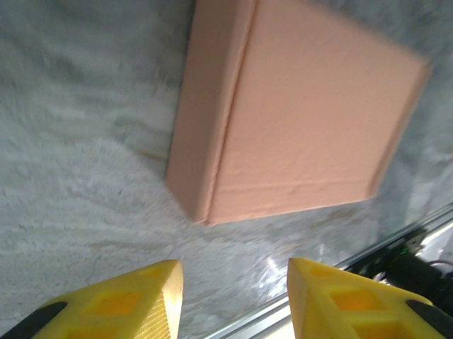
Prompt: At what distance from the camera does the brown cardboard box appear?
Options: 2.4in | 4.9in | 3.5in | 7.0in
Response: 4.9in

